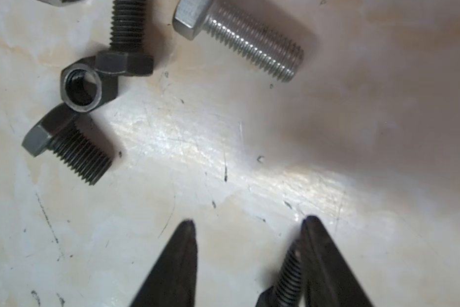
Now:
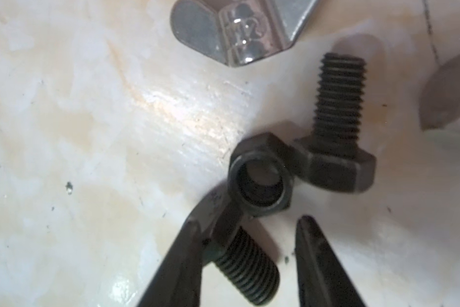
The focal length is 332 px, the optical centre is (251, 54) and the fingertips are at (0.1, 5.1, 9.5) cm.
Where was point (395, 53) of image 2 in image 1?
out of view
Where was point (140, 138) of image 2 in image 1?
[7, 77]
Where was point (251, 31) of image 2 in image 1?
out of view
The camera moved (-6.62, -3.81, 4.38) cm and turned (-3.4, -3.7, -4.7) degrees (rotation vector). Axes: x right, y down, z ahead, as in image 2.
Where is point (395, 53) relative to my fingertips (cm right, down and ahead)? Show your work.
Match in image 1: out of view, so can't triangulate
Depth ≈ 9.9 cm
Right of the camera = (x - centre x) × depth / focal length = (395 - 251) × 9.9 / 332 = 4.3 cm
Down from the camera = (y - centre y) × depth / focal length = (53 - 54) × 9.9 / 332 = 0.0 cm
From the fingertips = (right, down, depth) - fingertips = (4.3, 0.0, 9.9) - (0.1, 5.1, 9.5) = (4.2, -5.1, 0.4) cm
Between the fingers? no
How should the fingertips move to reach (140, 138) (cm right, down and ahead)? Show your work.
Match in image 1: (7, 77)
Lens distortion: small
With the camera's turn undone = (7, 77) rotated by (3.4, 3.7, 4.7) degrees = (38, 38)
Parallax in x = 38 - 140 = -102 px
Pixels from centre = 38 - 251 = -213 px
Depth = (focal length × move right - pixels from centre × move ahead) / parallax = (332 × (-6.62) - (-213) × 4.38) / (-102) = (-2197.84 - (-932.94)) / (-102) = -1264.9 / (-102) = 12.4 cm
Right of the camera ≈ -4.2 cm
Down from the camera ≈ 3.0 cm
From the fingertips = (right, down, depth) - fingertips = (-4.2, 3.0, 12.4) - (0.1, 5.1, 9.5) = (-4.3, -2.1, 2.9) cm
Between the fingers? no
